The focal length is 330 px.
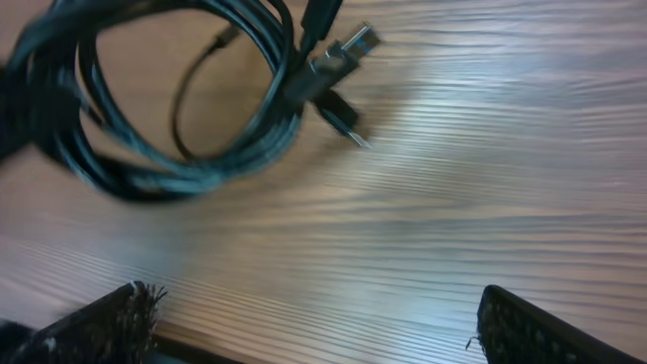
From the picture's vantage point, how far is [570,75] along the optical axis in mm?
223

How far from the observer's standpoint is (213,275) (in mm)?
363

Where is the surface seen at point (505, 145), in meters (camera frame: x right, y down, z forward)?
(0.138, -0.026, 0.243)

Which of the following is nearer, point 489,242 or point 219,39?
point 489,242

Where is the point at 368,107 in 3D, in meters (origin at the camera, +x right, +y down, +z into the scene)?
(0.040, -0.061, 0.277)

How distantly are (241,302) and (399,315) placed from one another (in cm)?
16.9

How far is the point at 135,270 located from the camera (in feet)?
1.339

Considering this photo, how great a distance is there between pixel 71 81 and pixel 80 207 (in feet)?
1.250

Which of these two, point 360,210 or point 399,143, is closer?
point 399,143

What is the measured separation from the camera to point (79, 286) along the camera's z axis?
0.455 meters

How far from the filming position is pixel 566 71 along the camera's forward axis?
224mm

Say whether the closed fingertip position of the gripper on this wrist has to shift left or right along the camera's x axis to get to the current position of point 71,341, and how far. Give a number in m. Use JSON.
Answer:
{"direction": "left", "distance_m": 0.048}

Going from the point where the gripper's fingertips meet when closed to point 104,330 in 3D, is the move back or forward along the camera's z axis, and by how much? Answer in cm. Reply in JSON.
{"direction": "back", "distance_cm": 2.3}

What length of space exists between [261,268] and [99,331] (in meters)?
0.274

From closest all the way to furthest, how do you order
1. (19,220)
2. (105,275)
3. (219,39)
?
(219,39), (105,275), (19,220)

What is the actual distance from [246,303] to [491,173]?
0.272 m

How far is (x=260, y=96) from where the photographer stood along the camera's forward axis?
12.31 inches

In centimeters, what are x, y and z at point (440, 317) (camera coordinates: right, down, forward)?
(10.2, 11.7, 27.8)

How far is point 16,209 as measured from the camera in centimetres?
48.7

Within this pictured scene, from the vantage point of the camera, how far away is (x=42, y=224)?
46.8 centimetres

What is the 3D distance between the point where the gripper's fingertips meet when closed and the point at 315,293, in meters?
0.237

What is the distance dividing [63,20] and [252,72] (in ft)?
0.649

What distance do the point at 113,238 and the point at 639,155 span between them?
523 millimetres

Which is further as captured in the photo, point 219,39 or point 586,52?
point 219,39

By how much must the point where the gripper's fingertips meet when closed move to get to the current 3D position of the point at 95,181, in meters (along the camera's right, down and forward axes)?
(-0.104, -0.034, 0.055)

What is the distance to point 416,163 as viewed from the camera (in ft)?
0.881

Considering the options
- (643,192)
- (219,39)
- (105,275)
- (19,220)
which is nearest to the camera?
(643,192)
